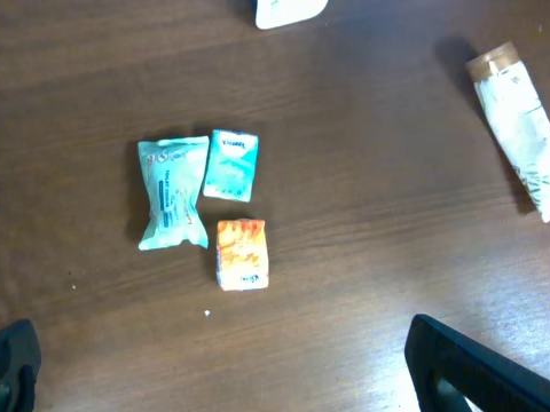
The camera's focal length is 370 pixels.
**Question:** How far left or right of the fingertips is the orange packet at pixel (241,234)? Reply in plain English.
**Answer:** Lining my fingers up with the orange packet at pixel (241,234) takes a sideways move of 1.6 cm right.

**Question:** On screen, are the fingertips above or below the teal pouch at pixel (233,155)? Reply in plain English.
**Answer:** In the photo, the fingertips are below the teal pouch at pixel (233,155).

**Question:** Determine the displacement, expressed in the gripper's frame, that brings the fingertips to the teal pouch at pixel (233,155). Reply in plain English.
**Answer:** Using the gripper's own axes, the move from the fingertips to the teal pouch at pixel (233,155) is 0.7 cm right, 5.8 cm down and 32.4 cm forward.

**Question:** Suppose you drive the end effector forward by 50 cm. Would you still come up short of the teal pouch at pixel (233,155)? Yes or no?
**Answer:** no

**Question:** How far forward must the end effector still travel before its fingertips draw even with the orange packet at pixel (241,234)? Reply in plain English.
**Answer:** The remaining forward travel before the fingers are even with the orange packet at pixel (241,234) is 28.1 cm.

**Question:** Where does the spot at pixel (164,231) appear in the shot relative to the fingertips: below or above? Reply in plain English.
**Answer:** The spot at pixel (164,231) appears above the fingertips in the shot.

